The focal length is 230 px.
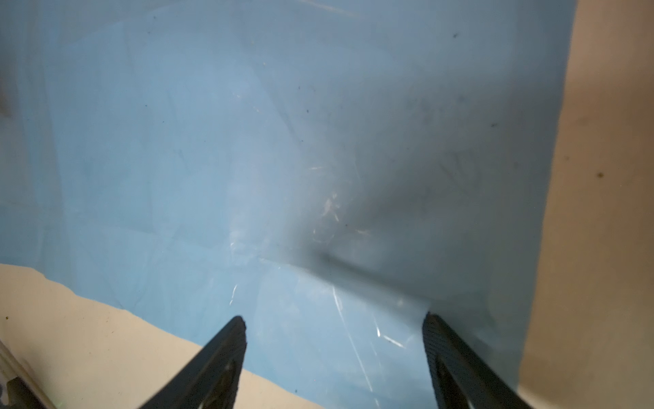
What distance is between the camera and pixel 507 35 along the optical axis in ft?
0.26

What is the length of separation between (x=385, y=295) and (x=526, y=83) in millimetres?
92

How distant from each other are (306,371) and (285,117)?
12.7cm

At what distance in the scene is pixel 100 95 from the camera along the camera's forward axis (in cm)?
16.1

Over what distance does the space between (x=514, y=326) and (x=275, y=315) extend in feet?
0.36

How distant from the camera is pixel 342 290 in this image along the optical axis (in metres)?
0.11

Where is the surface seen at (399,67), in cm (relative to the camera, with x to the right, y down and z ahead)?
(2.7, -4.9, 9.1)

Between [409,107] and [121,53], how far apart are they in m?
0.18

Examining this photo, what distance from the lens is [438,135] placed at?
0.293 feet

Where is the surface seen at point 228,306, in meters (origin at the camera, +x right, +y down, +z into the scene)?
(-0.063, 0.060, 0.141)

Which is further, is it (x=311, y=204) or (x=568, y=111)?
(x=311, y=204)

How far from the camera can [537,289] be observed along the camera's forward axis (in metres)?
0.08

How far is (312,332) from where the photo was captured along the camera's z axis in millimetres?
122

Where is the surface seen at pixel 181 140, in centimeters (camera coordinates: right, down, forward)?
(-8.9, -3.4, 13.7)

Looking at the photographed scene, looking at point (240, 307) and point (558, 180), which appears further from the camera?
point (240, 307)

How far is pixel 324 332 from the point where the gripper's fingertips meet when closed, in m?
0.03

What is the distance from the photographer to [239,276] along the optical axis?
0.440 feet

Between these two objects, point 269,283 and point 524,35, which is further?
point 269,283

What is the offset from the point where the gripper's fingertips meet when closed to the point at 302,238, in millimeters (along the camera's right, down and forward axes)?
(-15, -33, 21)

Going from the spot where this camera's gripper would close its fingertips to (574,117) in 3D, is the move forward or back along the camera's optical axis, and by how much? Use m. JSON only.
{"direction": "back", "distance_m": 0.020}

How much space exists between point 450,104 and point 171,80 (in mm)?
150

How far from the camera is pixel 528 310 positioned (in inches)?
3.38

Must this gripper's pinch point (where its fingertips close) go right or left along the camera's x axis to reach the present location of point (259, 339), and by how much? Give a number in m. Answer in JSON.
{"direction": "left", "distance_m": 0.043}

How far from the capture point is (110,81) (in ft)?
0.51

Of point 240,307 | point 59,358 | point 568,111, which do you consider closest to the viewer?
point 568,111

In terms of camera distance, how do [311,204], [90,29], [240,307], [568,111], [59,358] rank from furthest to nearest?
[59,358]
[90,29]
[240,307]
[311,204]
[568,111]

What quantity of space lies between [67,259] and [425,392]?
303 mm
